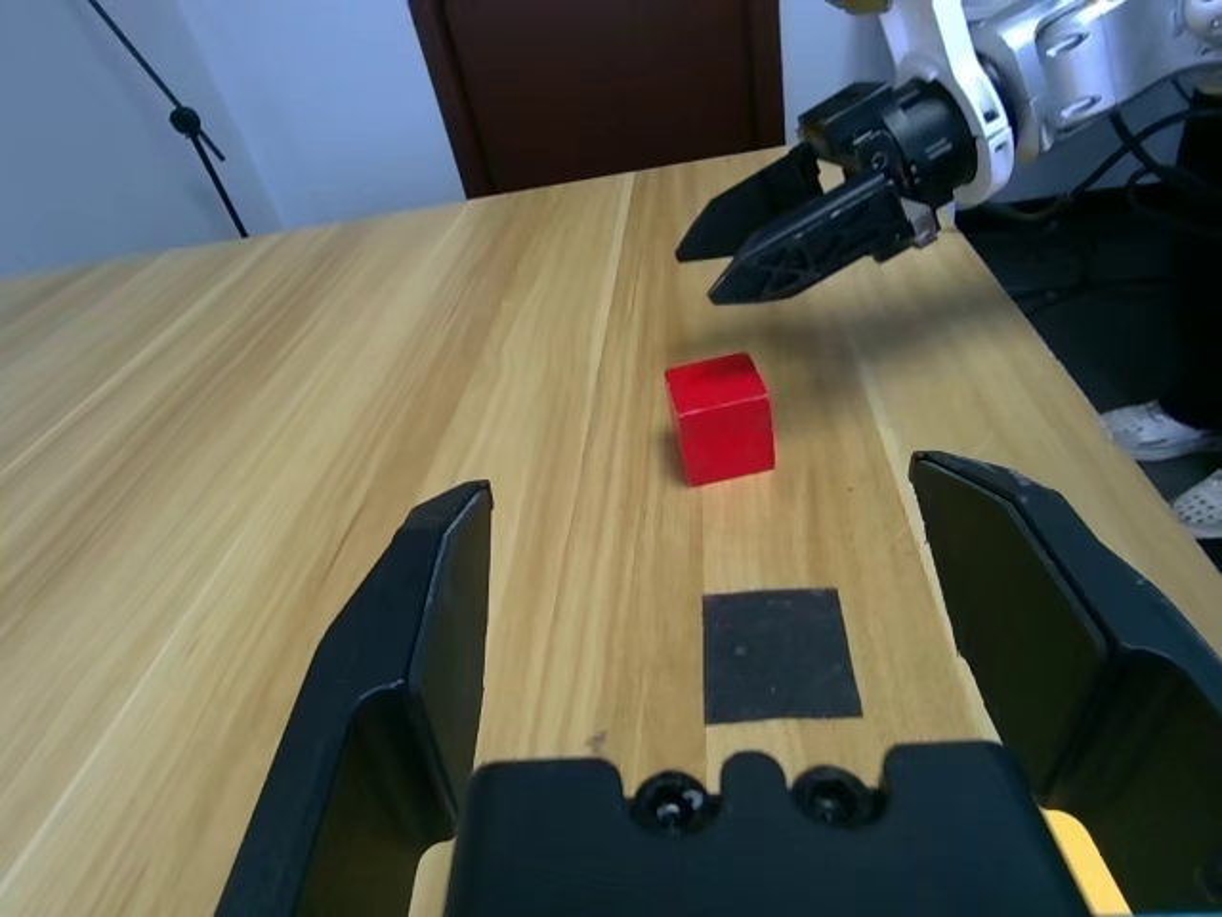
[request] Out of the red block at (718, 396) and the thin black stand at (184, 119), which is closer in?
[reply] the red block
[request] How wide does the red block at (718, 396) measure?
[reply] 40 millimetres
